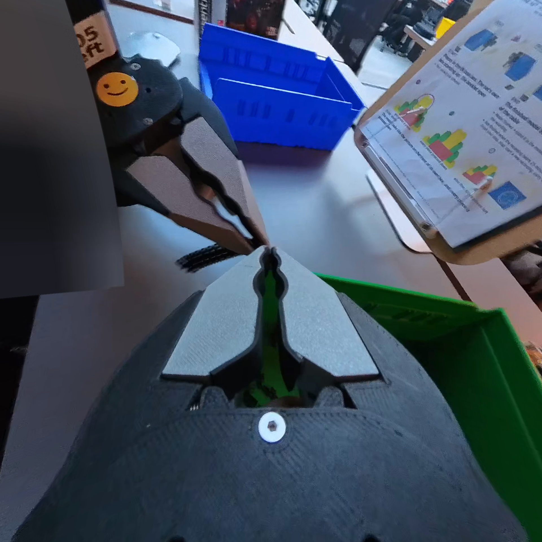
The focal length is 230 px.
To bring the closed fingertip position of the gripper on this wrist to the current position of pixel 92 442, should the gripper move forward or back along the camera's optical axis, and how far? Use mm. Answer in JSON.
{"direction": "back", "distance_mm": 102}

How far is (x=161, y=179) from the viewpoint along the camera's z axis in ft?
0.49

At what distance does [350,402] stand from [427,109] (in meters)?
0.48

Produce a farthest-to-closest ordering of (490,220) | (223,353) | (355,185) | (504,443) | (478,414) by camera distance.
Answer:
(355,185)
(490,220)
(478,414)
(504,443)
(223,353)

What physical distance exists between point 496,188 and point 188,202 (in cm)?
39.1

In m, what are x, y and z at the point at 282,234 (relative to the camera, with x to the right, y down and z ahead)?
(0.018, -0.057, 0.360)

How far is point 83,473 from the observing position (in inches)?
1.81

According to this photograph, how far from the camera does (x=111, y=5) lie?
595 millimetres

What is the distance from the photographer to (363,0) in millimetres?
1242

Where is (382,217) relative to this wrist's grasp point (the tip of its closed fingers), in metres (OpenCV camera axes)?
(0.220, -0.091, 0.295)

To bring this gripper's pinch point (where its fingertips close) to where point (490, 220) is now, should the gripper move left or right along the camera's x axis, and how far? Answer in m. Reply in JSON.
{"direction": "right", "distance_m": 0.294}

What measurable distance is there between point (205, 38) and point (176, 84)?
446mm

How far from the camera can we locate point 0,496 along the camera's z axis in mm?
166

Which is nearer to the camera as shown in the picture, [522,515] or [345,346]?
[345,346]

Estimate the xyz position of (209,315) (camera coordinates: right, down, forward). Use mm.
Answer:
(-23, 16, 84)

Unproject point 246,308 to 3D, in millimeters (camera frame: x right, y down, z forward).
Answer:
(-9, 15, 88)

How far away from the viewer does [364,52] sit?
1252mm

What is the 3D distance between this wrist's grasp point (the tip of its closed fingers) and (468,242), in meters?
0.32

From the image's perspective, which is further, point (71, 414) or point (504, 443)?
point (504, 443)

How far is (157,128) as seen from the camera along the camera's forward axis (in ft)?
0.51

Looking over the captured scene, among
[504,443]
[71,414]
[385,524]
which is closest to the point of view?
[385,524]

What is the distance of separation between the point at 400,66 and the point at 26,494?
5.68 metres

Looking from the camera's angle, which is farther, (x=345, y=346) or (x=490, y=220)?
(x=490, y=220)

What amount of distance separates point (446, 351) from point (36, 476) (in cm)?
42.9

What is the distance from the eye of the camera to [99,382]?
0.21 meters

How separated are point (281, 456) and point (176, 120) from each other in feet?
0.63

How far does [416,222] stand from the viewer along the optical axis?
0.35 m
